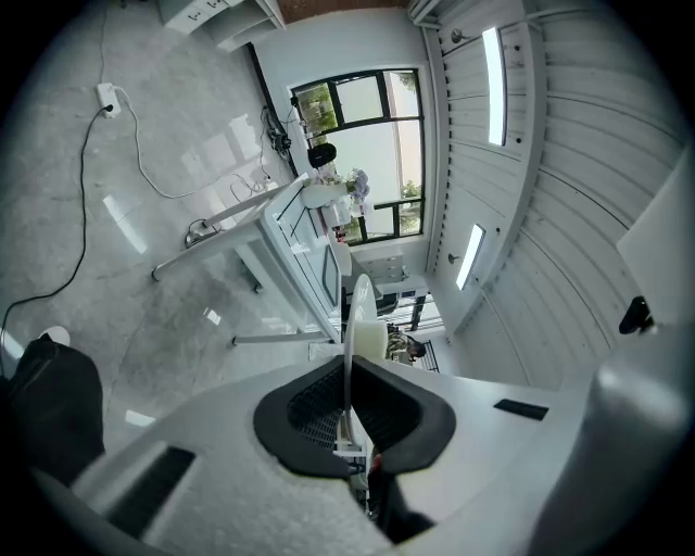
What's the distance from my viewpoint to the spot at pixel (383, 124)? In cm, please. 235.9cm
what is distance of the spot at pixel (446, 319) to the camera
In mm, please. 3546mm
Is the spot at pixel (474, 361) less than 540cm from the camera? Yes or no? yes
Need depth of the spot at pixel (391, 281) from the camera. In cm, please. 427.2cm
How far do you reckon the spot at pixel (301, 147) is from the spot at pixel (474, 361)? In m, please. 5.272m
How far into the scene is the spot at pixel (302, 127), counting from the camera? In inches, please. 87.7in
